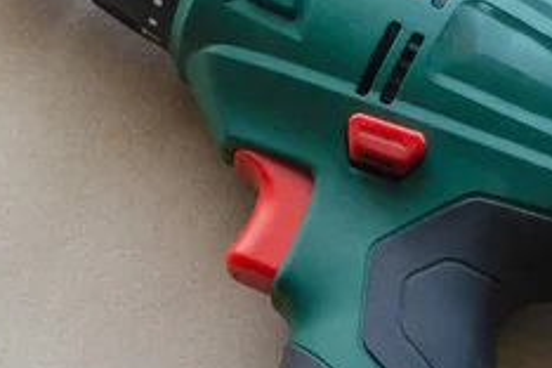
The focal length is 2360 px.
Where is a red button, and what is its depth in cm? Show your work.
Position in the image: (267, 220)
Endpoints: (255, 288), (277, 161)
Size in pixels = sqrt((277 - 255)^2 + (288 - 161)^2) = 129 px
Physical size: about 3.4 cm
Distance = focal length * physical size / size in pixels = 2360 * 3.4 / 129 = 62.2 cm
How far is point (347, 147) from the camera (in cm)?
60.5
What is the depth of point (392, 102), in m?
0.602
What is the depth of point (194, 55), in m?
0.628
